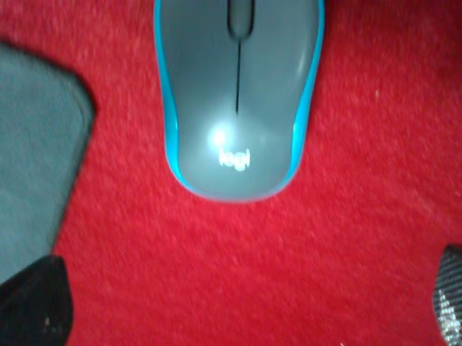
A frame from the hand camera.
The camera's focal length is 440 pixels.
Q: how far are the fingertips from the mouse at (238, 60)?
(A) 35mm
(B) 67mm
B

